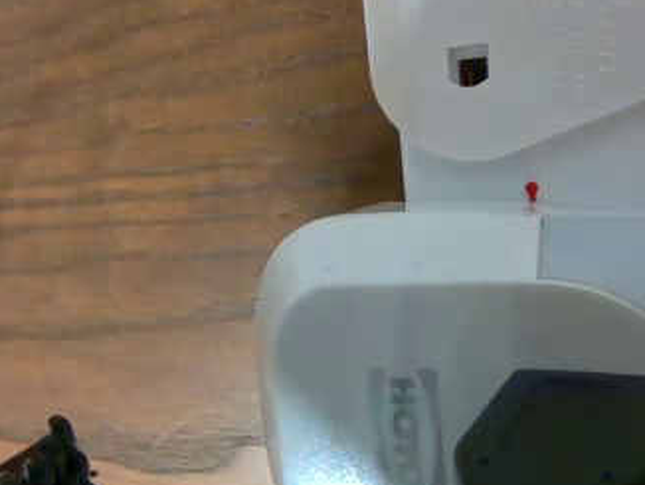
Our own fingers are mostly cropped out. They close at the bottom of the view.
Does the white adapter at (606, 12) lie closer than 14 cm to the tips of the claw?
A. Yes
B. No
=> A
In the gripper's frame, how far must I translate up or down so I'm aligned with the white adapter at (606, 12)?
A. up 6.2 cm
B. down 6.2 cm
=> A
